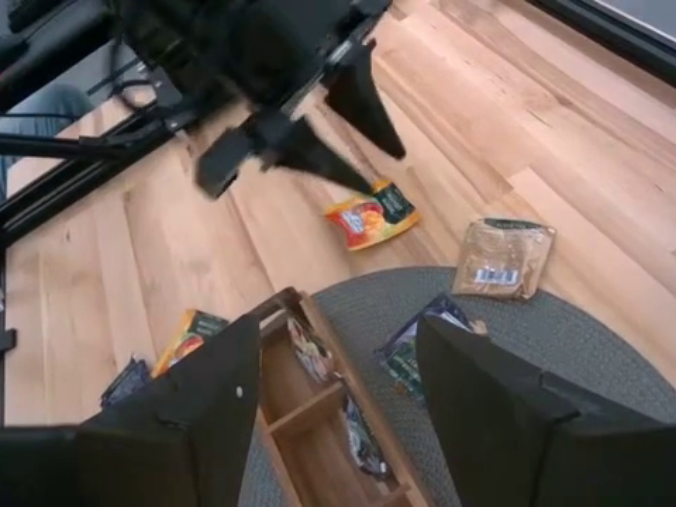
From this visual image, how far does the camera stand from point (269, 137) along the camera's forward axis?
274 mm

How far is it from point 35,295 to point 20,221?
126 millimetres

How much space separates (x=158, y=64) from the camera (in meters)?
0.534

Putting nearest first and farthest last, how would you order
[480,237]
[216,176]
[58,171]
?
[216,176]
[480,237]
[58,171]

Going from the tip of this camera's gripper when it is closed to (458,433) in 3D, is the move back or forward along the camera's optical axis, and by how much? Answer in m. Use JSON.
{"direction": "back", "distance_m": 0.022}

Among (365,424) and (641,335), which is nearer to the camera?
(365,424)

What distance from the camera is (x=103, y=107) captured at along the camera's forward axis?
2.275 ft

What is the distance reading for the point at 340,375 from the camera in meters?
0.318

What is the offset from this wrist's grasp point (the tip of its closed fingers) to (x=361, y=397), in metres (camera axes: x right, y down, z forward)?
(0.013, 0.076, 0.192)

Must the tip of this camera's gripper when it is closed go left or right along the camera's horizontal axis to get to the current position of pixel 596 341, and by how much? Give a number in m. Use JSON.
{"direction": "right", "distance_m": 0.177}

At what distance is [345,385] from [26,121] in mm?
747

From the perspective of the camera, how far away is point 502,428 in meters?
0.073

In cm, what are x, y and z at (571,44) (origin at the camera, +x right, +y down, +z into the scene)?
(22.8, -20.5, 46.5)

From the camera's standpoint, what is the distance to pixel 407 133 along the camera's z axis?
47.7 cm

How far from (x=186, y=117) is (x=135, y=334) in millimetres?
290

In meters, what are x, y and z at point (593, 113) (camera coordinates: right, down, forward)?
(0.225, -0.124, 0.420)

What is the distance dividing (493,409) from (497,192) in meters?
0.363

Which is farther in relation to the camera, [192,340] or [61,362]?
[61,362]

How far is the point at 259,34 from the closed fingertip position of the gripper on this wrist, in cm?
22.0

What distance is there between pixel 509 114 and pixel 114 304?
0.456 meters

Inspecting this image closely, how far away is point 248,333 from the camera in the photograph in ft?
0.297

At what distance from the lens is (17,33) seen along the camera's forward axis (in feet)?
2.566

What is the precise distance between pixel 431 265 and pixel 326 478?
18.9 cm

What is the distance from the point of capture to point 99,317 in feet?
1.606

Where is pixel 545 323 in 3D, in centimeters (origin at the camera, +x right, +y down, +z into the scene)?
(15.1, 5.1, 34.4)

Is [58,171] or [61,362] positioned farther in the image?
[58,171]

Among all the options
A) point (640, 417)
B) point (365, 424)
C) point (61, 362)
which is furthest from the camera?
point (61, 362)
